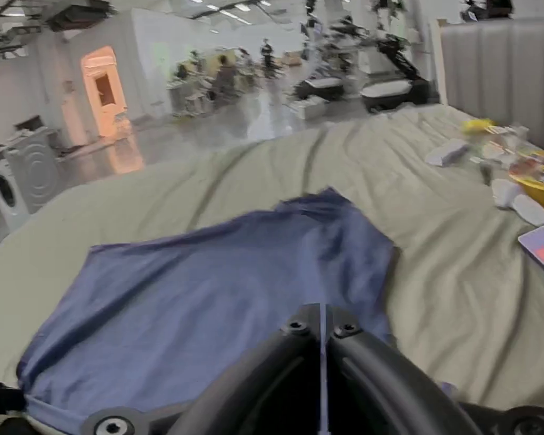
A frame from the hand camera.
Is point [333, 94] nearer to the camera than point [180, 97], or the other way round? That would be point [333, 94].
How much distance separates the camera from point [88, 83]? No need to be exact. That's 21 ft.
If I'm looking through this camera, how far away is point [459, 124]? No need to be exact. That's 3 ft.
what is distance of point [466, 168] to the camera
No need to be exact. 2 ft.
Report the depth value at point [218, 236]. No need to be exact. Around 2 ft.
What's the z-distance of point [257, 117] from the camera? No need to be exact. I'd say 14 ft.
